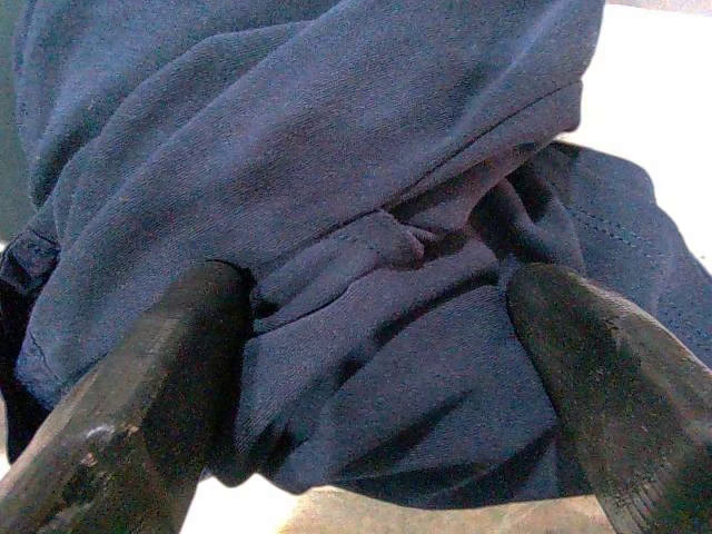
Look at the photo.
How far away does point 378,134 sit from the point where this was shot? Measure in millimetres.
90 millimetres
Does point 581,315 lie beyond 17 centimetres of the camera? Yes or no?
No
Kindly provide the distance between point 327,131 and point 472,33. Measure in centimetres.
3.5 centimetres
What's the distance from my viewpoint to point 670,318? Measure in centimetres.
11.4 centimetres
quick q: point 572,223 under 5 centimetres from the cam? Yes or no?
No
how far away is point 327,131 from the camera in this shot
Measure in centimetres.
8.9 centimetres
